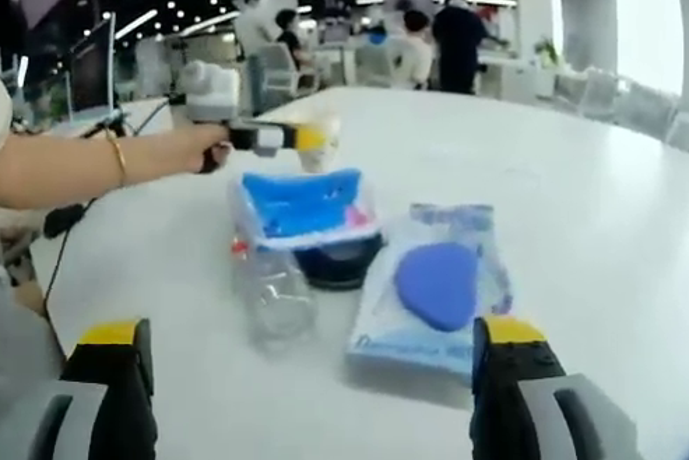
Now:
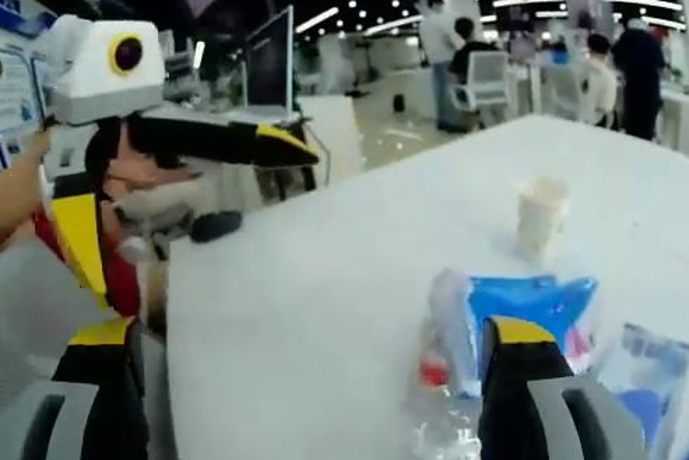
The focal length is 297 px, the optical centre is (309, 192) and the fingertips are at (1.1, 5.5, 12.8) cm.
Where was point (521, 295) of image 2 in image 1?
[292, 183]
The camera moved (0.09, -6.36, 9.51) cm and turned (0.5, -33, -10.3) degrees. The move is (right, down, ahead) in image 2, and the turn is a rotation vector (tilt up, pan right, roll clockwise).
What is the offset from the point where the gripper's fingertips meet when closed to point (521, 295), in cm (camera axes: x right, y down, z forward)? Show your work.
Same point in image 1: (292, 183)
Lens distortion: too large to triangulate
Depth ≈ 15.6 cm
Right of the camera ≈ 14.5 cm
Down from the camera ≈ 7.0 cm
Offset = (right, down, depth) - fingertips = (14.5, 7.0, 15.6) - (1.1, 5.5, 12.8) = (13.4, 1.5, 2.8) cm
Would the fingertips close on that exact spot? no
